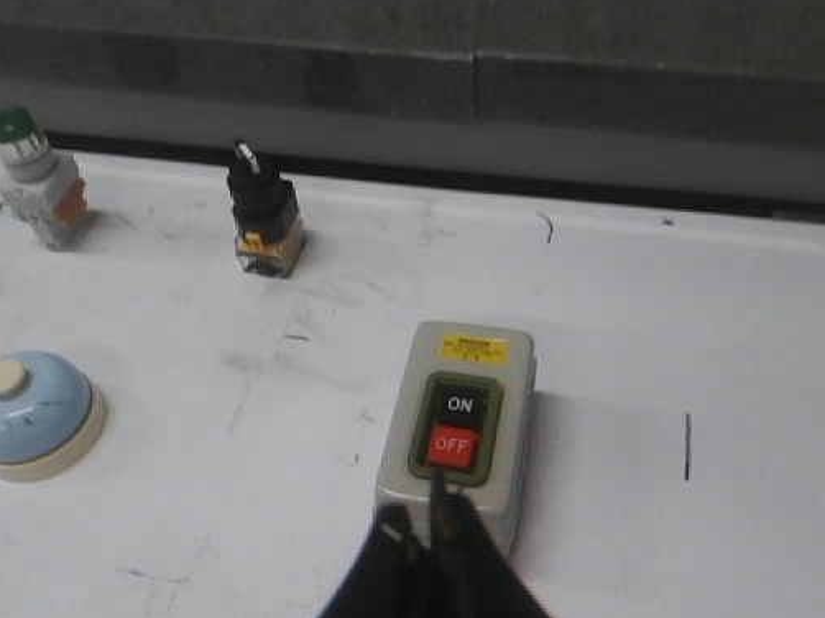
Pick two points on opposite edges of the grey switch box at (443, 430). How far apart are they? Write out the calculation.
Physical size ≈ 5.7 cm
Endpoints: (391, 422), (525, 444)
Size in pixels = √((525 - 391)² + (444 - 422)²) = 136 px
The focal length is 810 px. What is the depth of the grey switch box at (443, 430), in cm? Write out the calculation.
Distance from the camera = focal length × physical size / size in pixels = 810 × 5.7 / 136 = 33.9 cm
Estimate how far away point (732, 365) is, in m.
0.409
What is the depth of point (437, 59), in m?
0.435
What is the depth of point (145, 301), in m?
0.460
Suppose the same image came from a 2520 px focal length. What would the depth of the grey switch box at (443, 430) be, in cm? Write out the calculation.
Distance from the camera = focal length × physical size / size in pixels = 2520 × 5.7 / 136 = 105.6 cm
